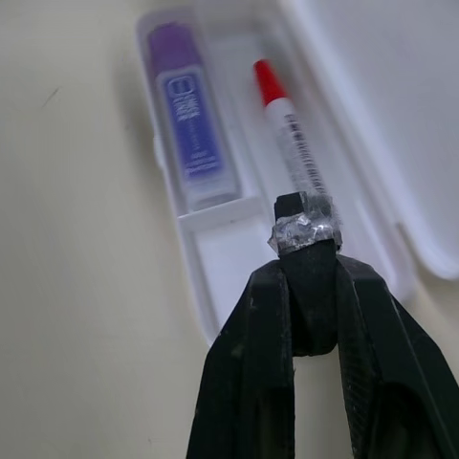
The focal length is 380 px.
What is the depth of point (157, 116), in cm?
19.2
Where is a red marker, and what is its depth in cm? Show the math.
Pixel: (281, 115)
Edge pixels: (275, 134), (299, 125)
Size in pixels = √((299 − 275)² + (134 − 125)²) = 26 px
Actual size ≈ 1.3 cm
Depth = focal length × actual size ÷ size in pixels = 380 × 1.3 ÷ 26 = 19.0 cm
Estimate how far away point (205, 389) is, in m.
0.062
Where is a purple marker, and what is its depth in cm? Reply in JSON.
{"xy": [207, 176], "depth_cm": 17.3}
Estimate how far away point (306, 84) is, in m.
0.213
